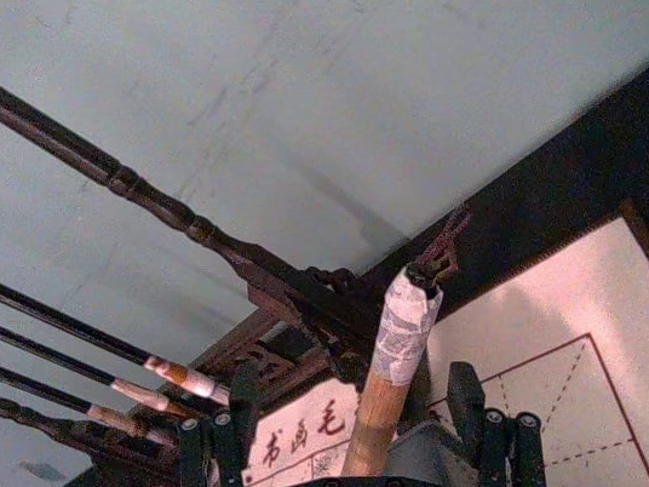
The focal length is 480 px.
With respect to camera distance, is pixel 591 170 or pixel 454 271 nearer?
pixel 591 170

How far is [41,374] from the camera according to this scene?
0.572m

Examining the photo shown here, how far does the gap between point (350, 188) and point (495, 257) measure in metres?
0.118

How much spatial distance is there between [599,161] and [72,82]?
333mm

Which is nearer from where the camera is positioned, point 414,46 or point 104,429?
point 414,46

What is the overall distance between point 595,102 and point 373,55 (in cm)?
14.8

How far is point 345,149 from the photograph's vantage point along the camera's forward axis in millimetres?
335

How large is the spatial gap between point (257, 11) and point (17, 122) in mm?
146

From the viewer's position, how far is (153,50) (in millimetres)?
291

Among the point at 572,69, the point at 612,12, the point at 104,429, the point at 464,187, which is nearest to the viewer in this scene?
the point at 612,12

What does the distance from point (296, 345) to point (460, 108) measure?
0.614 ft

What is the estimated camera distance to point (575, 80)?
29.2 cm

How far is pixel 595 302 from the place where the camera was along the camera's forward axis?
226mm

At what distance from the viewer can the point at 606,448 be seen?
0.632ft

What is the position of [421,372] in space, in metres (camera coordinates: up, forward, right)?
(-0.076, 0.284, 0.058)

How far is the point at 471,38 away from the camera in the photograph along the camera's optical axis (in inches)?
10.92

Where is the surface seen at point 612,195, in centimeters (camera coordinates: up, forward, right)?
(2.6, 25.4, 15.6)

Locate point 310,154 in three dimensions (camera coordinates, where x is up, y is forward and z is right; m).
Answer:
(0.064, 0.339, -0.010)

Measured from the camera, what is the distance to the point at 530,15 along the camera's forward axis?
0.875 feet

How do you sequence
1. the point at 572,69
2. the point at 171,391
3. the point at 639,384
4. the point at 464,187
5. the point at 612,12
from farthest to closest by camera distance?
the point at 464,187 → the point at 171,391 → the point at 572,69 → the point at 612,12 → the point at 639,384

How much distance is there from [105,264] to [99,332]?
17.8cm

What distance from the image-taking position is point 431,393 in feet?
0.914

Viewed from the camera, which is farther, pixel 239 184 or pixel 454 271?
pixel 239 184
